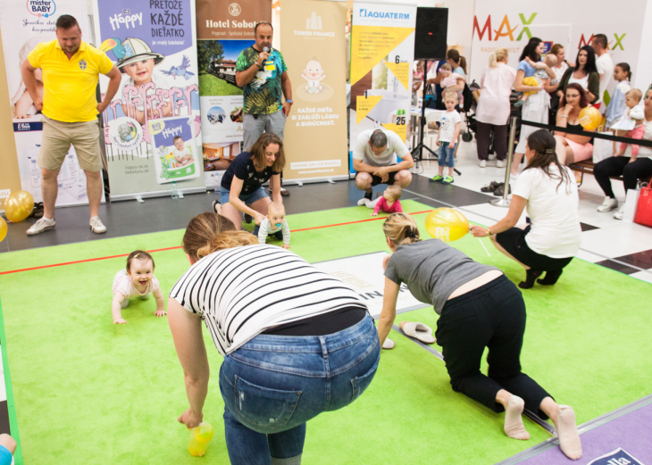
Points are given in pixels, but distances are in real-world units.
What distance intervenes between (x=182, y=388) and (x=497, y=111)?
22.5ft

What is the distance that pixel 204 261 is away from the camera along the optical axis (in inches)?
66.1

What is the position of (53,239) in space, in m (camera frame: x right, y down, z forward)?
(-2.54, 0.07, 5.02)

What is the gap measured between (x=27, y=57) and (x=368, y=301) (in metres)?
4.13

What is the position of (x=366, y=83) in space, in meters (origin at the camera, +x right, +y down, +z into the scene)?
(0.55, -2.01, 7.24)

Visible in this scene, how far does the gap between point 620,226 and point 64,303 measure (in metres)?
5.22

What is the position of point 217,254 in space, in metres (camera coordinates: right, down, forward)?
(-0.34, 0.07, 1.69)

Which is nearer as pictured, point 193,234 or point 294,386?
point 294,386

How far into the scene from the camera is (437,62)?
11484 mm

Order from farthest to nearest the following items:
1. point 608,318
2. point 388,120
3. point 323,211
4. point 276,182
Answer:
point 388,120, point 323,211, point 276,182, point 608,318

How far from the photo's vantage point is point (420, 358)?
309cm

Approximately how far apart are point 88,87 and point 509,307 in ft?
14.2

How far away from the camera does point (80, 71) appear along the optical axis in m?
4.91

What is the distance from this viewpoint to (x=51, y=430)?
246 cm

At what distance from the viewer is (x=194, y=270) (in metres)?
1.67

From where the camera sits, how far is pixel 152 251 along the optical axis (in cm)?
471

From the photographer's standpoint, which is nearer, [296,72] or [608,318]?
[608,318]

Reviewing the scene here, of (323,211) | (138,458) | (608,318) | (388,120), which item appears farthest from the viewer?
(388,120)

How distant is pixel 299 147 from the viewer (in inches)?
280

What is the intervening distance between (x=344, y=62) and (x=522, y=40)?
4.84 m

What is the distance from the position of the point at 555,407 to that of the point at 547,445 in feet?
0.57

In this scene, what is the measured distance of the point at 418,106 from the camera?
934 centimetres
